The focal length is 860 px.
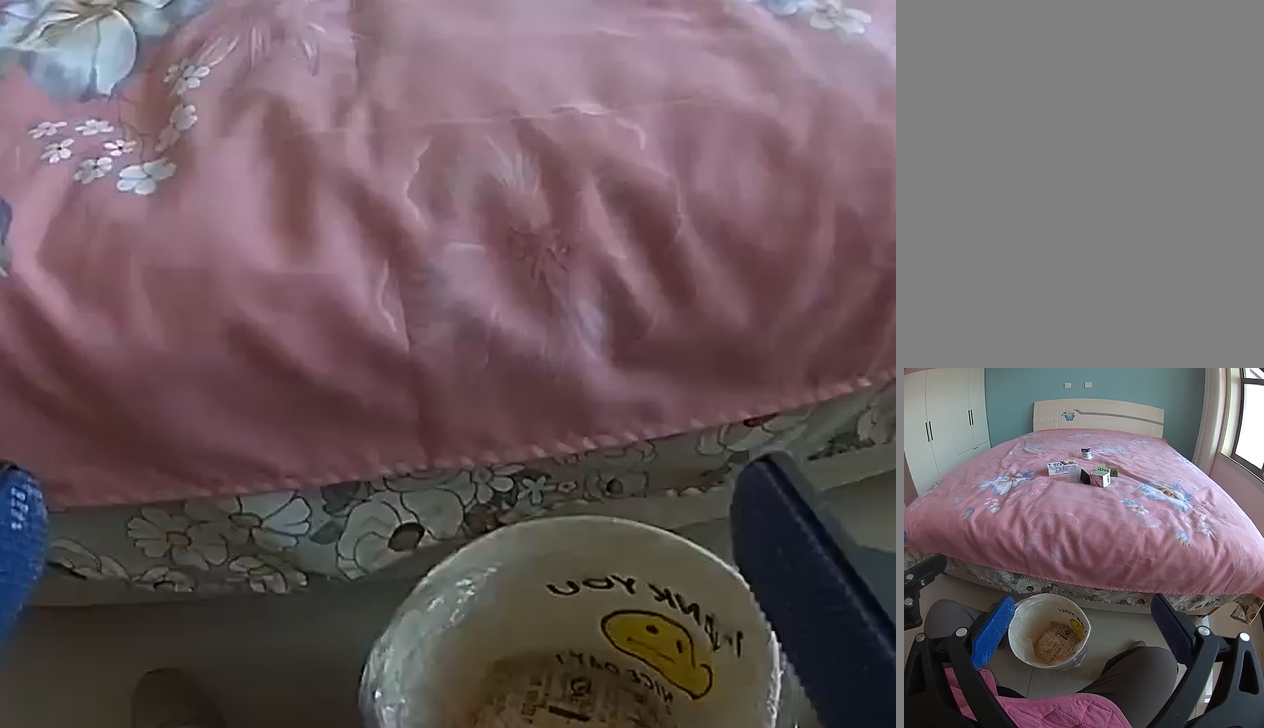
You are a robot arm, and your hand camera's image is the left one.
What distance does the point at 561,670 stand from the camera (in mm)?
742

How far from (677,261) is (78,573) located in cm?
42.4

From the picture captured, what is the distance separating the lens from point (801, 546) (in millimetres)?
98

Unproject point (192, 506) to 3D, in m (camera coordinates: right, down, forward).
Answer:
(-0.146, 0.086, 0.472)

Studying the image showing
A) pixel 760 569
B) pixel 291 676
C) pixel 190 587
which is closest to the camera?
pixel 760 569

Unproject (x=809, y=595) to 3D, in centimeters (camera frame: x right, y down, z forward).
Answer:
(4.4, 3.0, 9.5)

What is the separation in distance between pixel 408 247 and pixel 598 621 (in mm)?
401

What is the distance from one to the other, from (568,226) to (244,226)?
156 millimetres

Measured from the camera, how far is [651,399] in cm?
45.3

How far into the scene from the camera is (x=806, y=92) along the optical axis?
0.412m

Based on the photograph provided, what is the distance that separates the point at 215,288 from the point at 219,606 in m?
0.544

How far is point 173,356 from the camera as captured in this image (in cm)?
39.1

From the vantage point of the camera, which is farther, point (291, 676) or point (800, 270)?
point (291, 676)

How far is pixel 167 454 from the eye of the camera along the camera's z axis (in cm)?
42.6

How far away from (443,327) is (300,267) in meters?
0.073

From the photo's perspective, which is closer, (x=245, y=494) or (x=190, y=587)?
(x=245, y=494)

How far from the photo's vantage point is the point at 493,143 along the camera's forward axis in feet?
1.327

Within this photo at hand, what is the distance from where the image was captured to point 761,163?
40.4 centimetres

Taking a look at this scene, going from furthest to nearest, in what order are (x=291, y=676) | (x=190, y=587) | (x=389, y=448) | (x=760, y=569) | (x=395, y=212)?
(x=291, y=676)
(x=190, y=587)
(x=389, y=448)
(x=395, y=212)
(x=760, y=569)

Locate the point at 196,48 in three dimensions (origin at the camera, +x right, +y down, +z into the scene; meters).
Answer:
(-0.154, -0.191, 0.478)

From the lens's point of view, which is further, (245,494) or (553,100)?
(245,494)

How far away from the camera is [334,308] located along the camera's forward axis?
39.4 cm

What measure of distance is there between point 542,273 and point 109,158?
0.238 m
